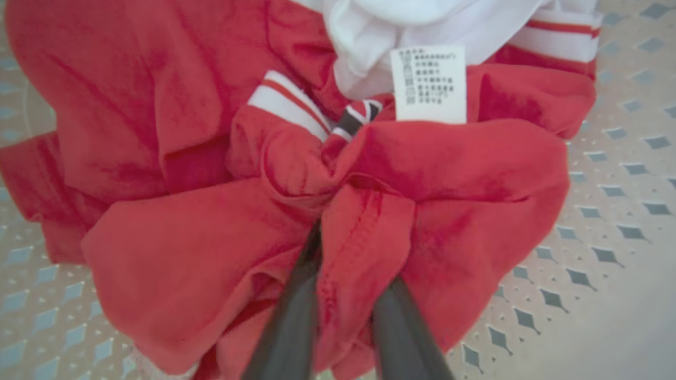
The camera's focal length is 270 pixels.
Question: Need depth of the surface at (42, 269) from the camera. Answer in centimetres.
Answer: Depth: 11.2 cm.

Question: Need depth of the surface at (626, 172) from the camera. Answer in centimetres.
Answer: Depth: 9.0 cm.

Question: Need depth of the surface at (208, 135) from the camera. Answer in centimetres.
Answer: Depth: 12.0 cm.

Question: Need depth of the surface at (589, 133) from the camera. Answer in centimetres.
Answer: Depth: 10.4 cm.

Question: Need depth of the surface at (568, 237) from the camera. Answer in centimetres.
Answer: Depth: 9.3 cm.

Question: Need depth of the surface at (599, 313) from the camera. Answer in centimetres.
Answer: Depth: 7.7 cm.

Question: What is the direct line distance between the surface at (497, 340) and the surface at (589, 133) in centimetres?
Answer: Approximately 9.0 cm.

